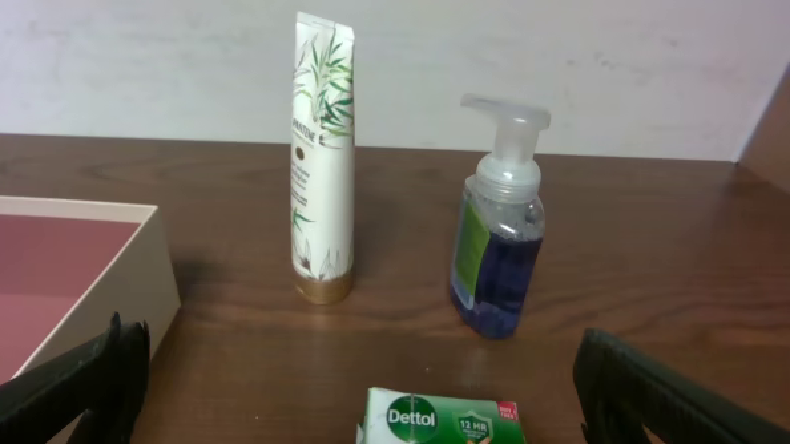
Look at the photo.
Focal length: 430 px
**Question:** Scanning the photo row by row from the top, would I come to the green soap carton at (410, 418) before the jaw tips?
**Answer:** No.

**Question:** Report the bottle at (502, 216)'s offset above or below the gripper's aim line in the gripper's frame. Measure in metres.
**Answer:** For the arm to point straight at the bottle at (502, 216), its up/down shift in the gripper frame is 0.053 metres down.

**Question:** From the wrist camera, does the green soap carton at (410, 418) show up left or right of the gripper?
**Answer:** The green soap carton at (410, 418) lies to the gripper's right.

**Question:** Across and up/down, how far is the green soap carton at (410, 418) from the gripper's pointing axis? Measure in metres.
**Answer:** To center the green soap carton at (410, 418) on the tool axis, the gripper moves 0.026 metres to the right and 0.130 metres down.

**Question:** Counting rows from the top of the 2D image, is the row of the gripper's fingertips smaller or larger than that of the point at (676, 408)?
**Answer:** The row number is smaller for the gripper's fingertips.

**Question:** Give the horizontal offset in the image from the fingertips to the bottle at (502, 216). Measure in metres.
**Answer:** The left-right offset of the bottle at (502, 216) with respect to the end effector is 0.091 metres to the right.

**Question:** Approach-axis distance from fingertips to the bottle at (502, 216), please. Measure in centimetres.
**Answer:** The forward distance from the fingertips along the tool axis to the bottle at (502, 216) is 18.0 centimetres.

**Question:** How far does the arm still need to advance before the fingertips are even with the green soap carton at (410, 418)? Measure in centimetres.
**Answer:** Counting only the direction the gripper points, the green soap carton at (410, 418) is ahead of the jaw tips by 9.0 centimetres.

